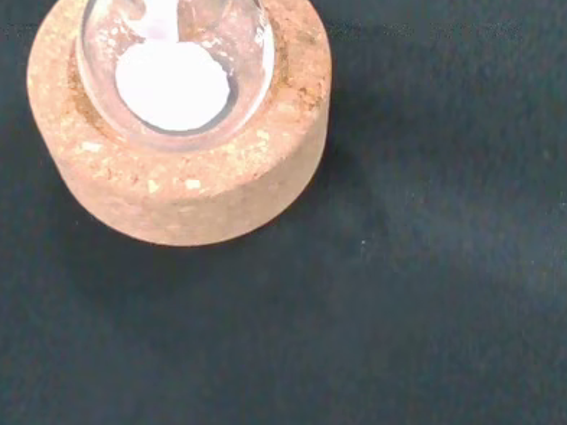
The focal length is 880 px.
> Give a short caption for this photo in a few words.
Round glass vessel on a cork ring
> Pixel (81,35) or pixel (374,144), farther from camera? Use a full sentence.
Between pixel (81,35) and pixel (374,144), the greater distance from the camera belongs to pixel (374,144).
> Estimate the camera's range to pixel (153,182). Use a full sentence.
Pixel (153,182) has a depth from the camera of 21.2 centimetres.
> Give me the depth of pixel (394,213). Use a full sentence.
Pixel (394,213) appears at a camera distance of 24.2 centimetres.
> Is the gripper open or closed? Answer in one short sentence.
No gripper fingers are visible in the photo, so it can't be told.
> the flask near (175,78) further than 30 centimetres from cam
No.
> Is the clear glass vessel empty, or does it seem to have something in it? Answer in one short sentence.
It seems to have something white in it.
